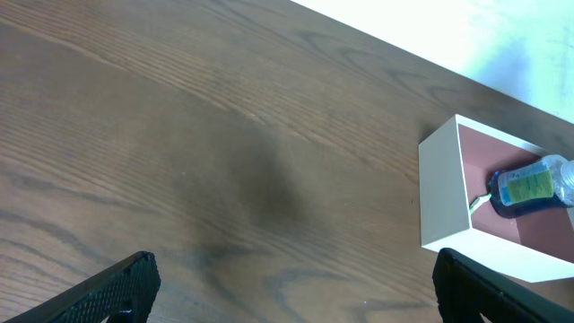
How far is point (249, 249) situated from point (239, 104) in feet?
0.727

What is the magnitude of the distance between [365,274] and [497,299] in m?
0.334

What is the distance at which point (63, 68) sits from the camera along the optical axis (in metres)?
0.398

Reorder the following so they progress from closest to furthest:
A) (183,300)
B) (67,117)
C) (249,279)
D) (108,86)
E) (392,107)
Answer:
1. (183,300)
2. (249,279)
3. (67,117)
4. (108,86)
5. (392,107)

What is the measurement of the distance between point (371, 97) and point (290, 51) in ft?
0.573

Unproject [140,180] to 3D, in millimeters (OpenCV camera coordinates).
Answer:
(-183, 23, 355)

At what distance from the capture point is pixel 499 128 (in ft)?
2.001

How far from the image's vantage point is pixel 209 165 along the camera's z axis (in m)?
0.389

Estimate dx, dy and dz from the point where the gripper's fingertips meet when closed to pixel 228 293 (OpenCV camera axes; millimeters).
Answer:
(-68, 113, 228)

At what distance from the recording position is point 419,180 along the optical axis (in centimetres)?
47.9

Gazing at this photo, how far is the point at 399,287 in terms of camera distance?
1.254 ft

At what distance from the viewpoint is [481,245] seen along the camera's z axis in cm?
37.7

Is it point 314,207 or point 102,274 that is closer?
point 102,274

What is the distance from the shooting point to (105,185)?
1.119ft

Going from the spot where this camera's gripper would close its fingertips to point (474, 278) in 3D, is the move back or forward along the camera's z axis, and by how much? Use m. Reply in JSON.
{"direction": "back", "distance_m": 0.020}

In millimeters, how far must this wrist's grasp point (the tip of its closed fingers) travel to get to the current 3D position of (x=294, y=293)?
276

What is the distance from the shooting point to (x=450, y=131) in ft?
1.448

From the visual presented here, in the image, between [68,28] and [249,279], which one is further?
[68,28]

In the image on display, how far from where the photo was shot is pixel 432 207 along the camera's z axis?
1.387 feet

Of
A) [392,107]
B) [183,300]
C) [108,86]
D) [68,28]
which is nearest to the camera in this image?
[183,300]

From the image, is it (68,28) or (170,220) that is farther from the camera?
(68,28)

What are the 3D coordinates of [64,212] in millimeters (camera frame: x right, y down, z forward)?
(-248, 55, 316)

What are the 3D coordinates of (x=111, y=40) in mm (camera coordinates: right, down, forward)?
(-274, -186, 443)

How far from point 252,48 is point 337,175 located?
273mm

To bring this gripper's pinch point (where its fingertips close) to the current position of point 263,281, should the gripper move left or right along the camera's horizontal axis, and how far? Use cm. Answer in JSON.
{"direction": "left", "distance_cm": 3.0}

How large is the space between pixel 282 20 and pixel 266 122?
0.259 metres

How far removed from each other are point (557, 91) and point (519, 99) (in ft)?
0.214
